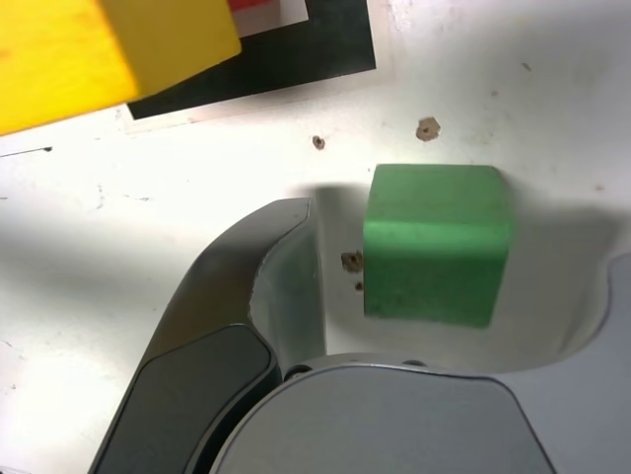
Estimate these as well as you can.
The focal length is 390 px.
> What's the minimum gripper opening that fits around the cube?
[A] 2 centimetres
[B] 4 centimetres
B
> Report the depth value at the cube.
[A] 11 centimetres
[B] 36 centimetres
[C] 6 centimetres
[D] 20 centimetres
A
